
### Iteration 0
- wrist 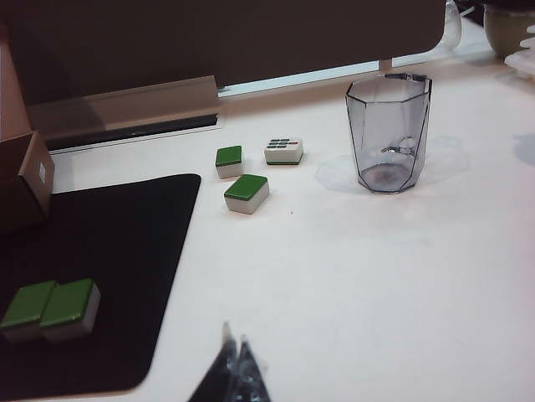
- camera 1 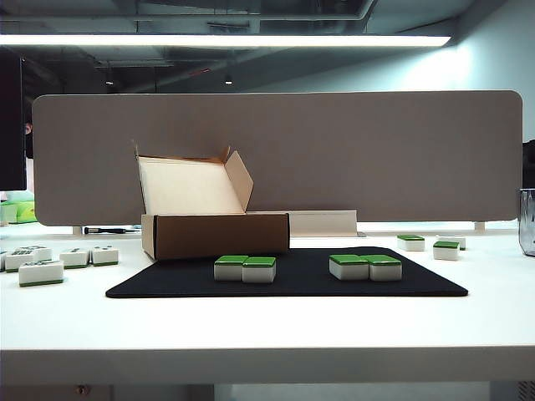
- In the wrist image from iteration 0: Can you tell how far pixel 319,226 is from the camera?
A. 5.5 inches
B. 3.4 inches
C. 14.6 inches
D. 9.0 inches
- C.
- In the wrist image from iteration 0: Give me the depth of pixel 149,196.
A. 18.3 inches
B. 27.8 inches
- A.

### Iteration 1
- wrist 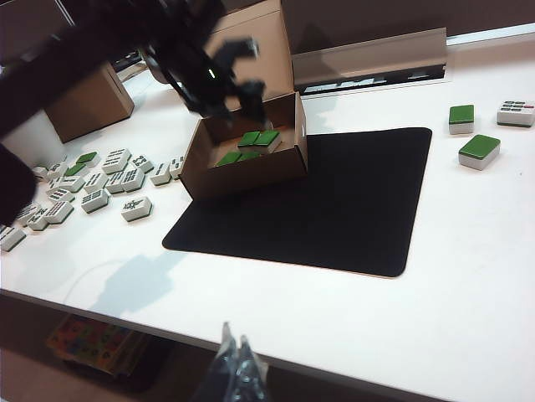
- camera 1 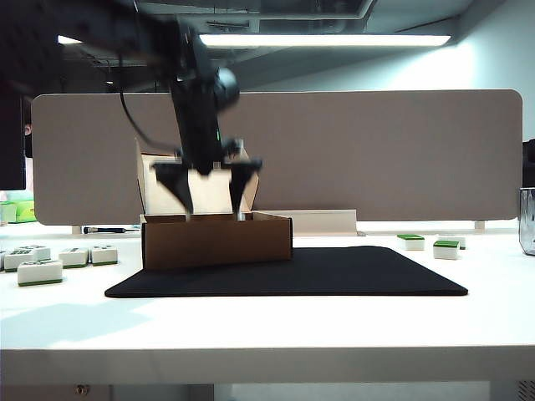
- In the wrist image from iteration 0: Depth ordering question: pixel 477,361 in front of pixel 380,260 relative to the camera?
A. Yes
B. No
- A.
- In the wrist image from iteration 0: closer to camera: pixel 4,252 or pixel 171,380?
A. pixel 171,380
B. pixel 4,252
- A.
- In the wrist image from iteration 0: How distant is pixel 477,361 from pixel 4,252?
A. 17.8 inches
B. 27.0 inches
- A.
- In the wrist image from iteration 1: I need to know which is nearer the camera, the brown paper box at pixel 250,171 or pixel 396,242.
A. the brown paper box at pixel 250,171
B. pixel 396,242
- B.
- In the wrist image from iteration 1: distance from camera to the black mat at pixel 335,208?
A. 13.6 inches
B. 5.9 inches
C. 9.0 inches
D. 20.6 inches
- D.
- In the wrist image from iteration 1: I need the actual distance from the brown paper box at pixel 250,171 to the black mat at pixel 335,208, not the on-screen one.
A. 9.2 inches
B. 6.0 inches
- B.
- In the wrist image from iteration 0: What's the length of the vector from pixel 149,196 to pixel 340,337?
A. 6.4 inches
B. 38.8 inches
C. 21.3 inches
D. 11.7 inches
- D.
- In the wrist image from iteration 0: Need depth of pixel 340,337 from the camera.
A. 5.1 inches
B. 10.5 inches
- B.
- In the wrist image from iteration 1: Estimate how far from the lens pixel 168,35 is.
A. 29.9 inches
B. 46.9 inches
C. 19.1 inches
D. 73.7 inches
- C.
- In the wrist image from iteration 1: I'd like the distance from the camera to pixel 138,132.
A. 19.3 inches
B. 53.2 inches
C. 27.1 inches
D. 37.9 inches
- D.
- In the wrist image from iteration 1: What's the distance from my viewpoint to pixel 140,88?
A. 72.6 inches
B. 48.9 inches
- B.
